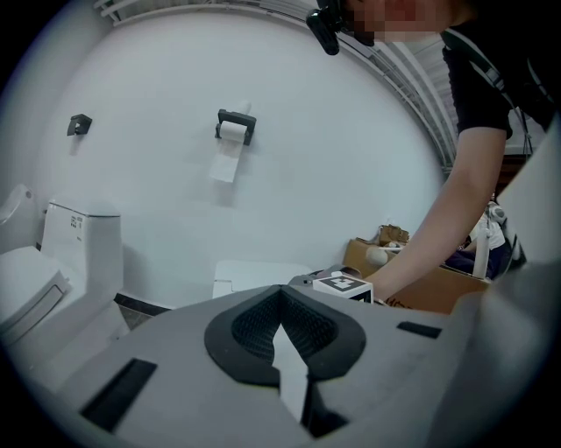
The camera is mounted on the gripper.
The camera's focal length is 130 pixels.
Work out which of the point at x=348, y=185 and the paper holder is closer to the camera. the paper holder
